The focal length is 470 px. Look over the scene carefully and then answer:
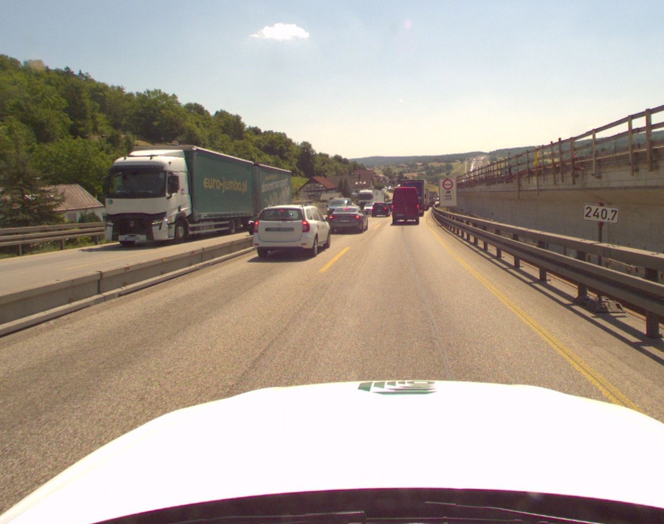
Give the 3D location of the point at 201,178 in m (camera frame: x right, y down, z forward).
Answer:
(-5.65, -3.70, 21.35)

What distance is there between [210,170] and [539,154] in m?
16.3

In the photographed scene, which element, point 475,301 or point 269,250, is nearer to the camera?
point 475,301

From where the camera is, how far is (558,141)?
19.4 meters

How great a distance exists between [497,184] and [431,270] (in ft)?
86.5

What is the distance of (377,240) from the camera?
19625mm

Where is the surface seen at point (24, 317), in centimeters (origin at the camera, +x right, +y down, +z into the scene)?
(-386, 65, 670)

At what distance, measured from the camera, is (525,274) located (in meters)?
9.69

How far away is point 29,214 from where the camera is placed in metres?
47.3

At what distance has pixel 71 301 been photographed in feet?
24.5

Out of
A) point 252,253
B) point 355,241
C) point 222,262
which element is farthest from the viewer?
point 355,241

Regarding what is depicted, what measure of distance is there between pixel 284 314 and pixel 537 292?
4.30m

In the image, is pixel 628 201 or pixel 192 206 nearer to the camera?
pixel 628 201

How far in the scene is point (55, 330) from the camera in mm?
6506

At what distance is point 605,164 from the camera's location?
15555mm

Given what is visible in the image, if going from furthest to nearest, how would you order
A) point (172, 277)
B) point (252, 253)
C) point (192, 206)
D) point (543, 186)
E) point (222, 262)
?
point (543, 186), point (192, 206), point (252, 253), point (222, 262), point (172, 277)

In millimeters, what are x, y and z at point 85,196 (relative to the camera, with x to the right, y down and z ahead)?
(-31482, -8733, 65050)

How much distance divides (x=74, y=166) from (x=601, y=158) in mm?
73611

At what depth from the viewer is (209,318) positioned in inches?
266

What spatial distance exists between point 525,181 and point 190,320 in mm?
23942

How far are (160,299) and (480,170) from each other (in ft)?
119

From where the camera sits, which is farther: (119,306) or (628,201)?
(628,201)

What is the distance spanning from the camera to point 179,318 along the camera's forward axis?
6.86 m
